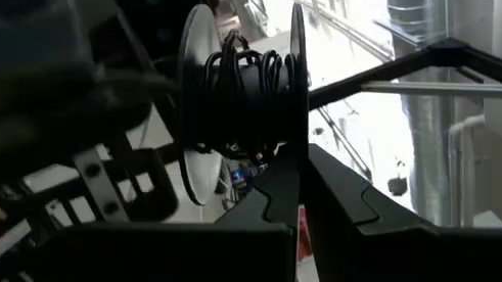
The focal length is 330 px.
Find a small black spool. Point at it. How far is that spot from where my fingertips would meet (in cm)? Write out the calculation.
Where the fingertips would meet: pixel (295, 158), depth ≈ 11.0 cm
Small black spool: pixel (247, 118), depth ≈ 11.7 cm
Forward = object depth - fingertip depth = 11.7 - 11.0 = 0.7 cm
Right of the fingertips ≈ -1.6 cm
Down from the fingertips ≈ -1.3 cm
Total distance = sqrt(forward^2 + right^2 + down^2) = sqrt(0.7^2 + (-1.6)^2 + (-1.3)^2) = 2.2 cm
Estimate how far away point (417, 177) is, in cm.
333.1
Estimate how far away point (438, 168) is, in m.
3.245
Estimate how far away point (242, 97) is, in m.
0.118
